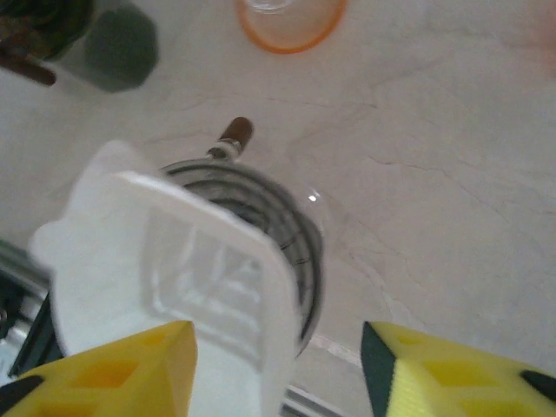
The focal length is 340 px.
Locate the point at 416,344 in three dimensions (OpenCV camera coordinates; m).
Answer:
(0.031, 0.030, 0.075)

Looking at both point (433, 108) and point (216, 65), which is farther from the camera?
point (216, 65)

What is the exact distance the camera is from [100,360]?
0.230 ft

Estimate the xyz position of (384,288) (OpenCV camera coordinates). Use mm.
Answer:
(103, 74, 317)

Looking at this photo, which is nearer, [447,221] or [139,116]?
[447,221]

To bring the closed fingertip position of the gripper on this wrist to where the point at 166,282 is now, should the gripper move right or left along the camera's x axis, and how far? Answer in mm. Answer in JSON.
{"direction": "left", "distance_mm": 56}

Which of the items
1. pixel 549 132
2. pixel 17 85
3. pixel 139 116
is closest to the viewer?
pixel 549 132

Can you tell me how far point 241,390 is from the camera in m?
0.144

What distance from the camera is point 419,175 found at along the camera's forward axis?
0.307 m

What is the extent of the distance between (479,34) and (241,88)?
0.218 metres

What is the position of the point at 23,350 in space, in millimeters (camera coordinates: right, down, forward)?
(-270, 152, 365)

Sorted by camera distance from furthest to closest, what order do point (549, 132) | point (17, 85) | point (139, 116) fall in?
point (17, 85) > point (139, 116) > point (549, 132)

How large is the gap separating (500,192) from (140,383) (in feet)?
1.070

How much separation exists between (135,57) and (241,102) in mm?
127

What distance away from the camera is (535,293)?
11.55 inches

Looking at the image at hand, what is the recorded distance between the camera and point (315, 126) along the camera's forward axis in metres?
0.323

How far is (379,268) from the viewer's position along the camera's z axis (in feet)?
1.042

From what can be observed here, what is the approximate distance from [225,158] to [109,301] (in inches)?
4.65

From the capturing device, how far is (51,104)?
37.6 centimetres

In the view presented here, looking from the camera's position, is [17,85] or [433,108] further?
[17,85]

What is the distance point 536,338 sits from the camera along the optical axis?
29.5 centimetres

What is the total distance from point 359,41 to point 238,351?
0.286 meters

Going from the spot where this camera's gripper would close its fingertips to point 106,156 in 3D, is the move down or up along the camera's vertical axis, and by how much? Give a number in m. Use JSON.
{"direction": "up", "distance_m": 0.057}

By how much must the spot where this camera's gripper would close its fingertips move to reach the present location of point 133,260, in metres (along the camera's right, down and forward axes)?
(-0.068, -0.011, 0.067)

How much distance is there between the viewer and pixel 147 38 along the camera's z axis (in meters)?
0.351

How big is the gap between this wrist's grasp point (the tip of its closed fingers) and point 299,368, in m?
0.273

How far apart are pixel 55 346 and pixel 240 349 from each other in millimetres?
311
